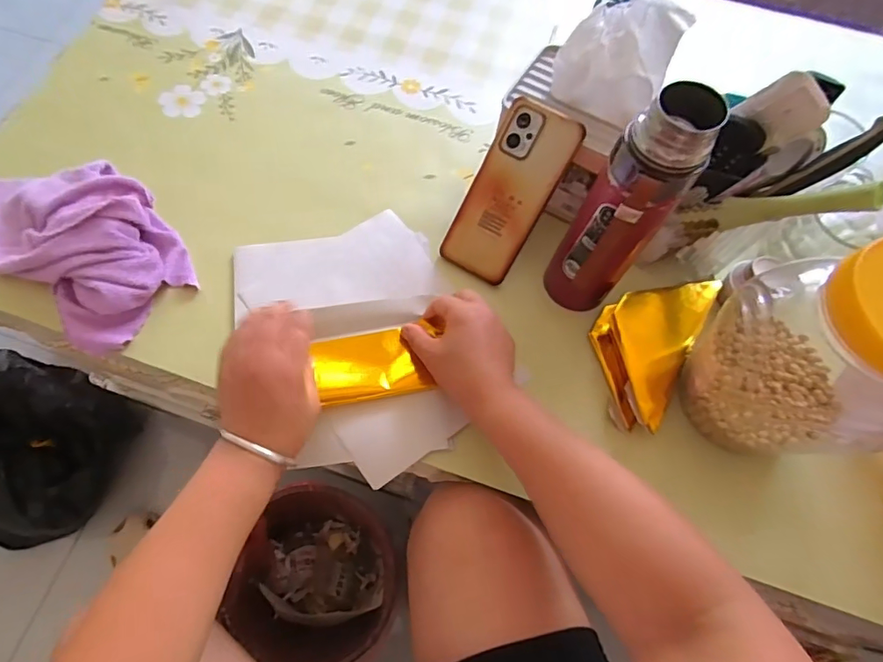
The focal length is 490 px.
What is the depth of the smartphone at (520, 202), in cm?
48.3
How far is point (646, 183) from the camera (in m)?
0.376
